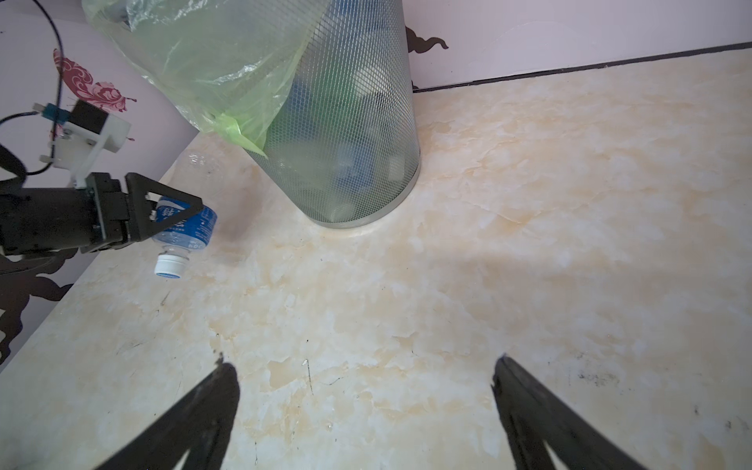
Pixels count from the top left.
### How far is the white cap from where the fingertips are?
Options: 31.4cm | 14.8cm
31.4cm

